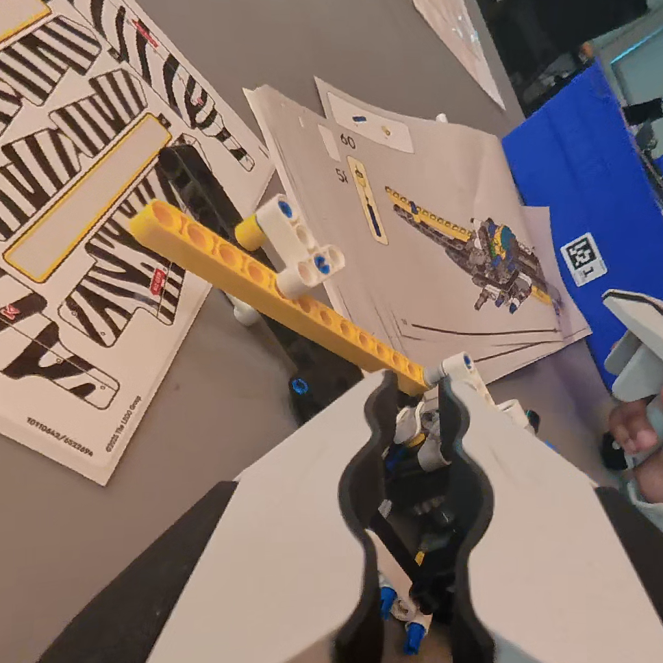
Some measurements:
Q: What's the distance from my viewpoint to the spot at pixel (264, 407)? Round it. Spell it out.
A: Sixteen centimetres.
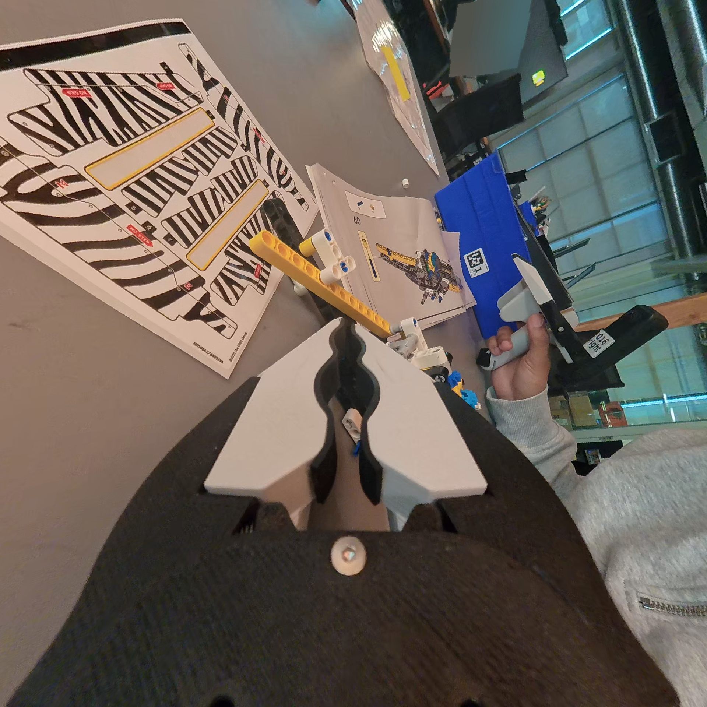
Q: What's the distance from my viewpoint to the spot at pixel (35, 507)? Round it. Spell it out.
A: Seven centimetres.
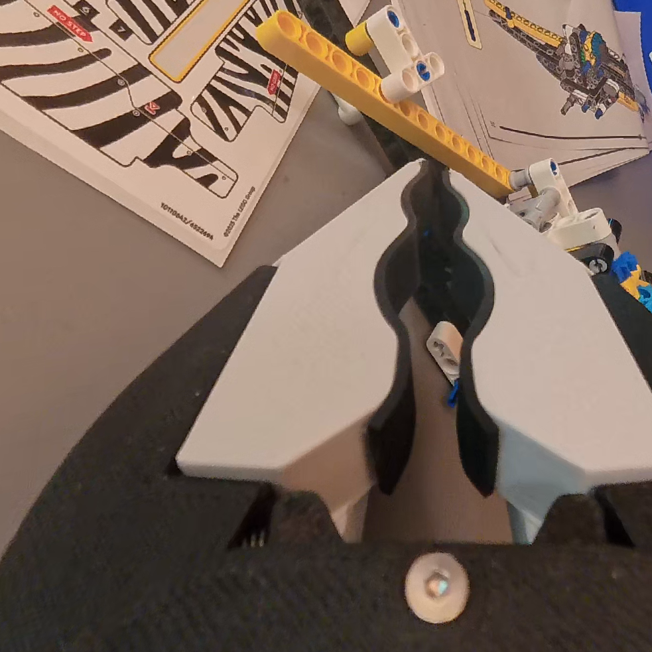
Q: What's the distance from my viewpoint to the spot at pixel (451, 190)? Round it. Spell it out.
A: Eleven centimetres.
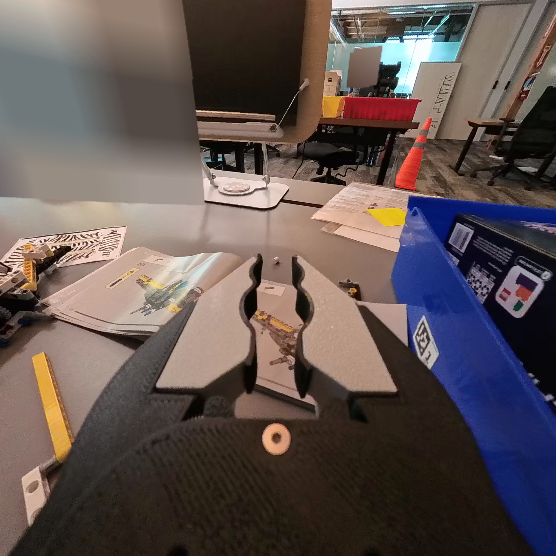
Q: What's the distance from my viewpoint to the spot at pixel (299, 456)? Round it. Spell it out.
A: Five centimetres.
